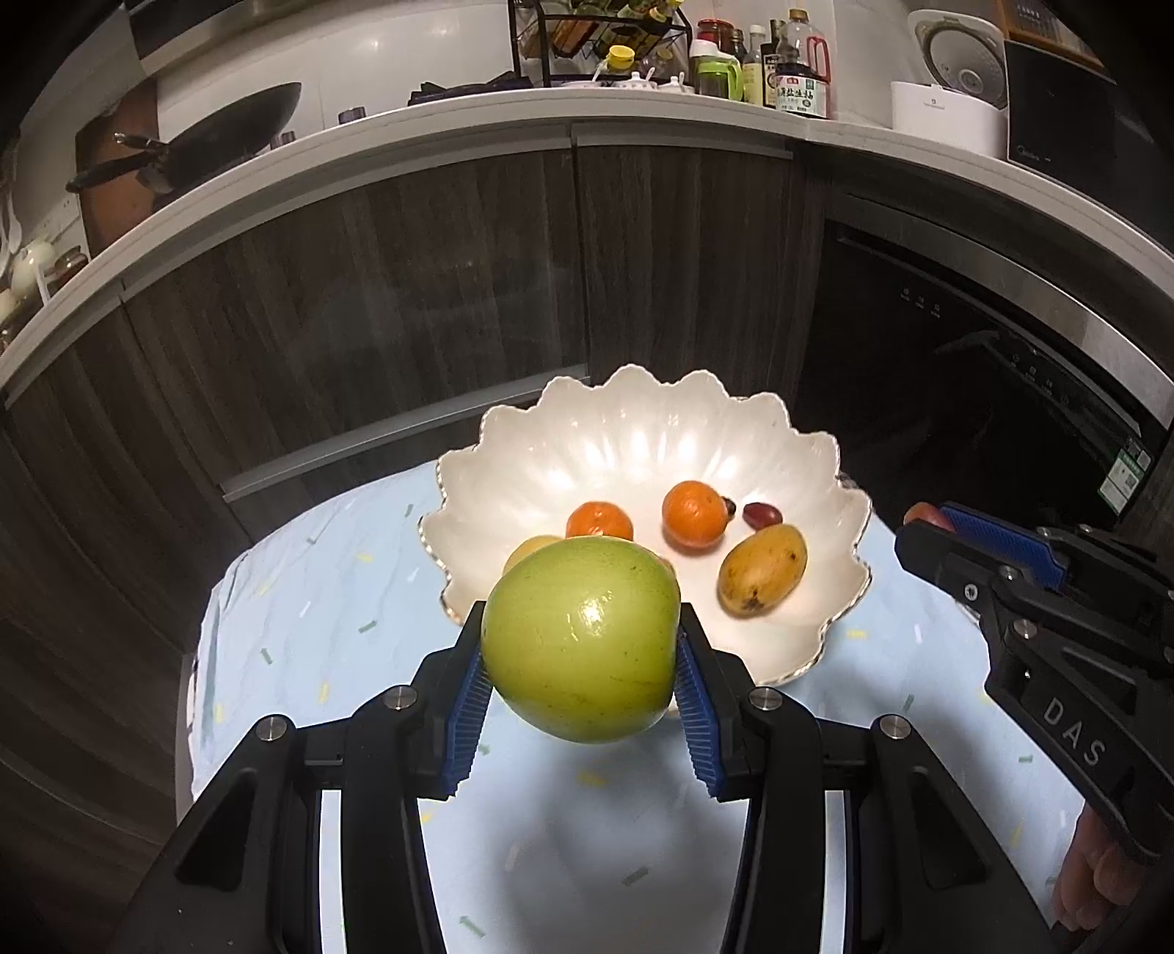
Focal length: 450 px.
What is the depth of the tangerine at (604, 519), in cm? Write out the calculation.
Real size: about 4.1 cm
Opposite edges: (568, 518), (631, 521)
Size in pixels = sqrt((631 - 568)^2 + (521 - 518)^2) = 63 px
Distance = focal length * real size / size in pixels = 450 * 4.1 / 63 = 29.3 cm
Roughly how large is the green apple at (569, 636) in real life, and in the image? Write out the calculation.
Real size: about 4.1 cm
Opposite edges: (482, 629), (675, 646)
Size in pixels = sqrt((675 - 482)^2 + (646 - 629)^2) = 194 px
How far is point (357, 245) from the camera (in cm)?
40.6
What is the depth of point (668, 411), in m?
0.37
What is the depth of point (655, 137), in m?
0.43
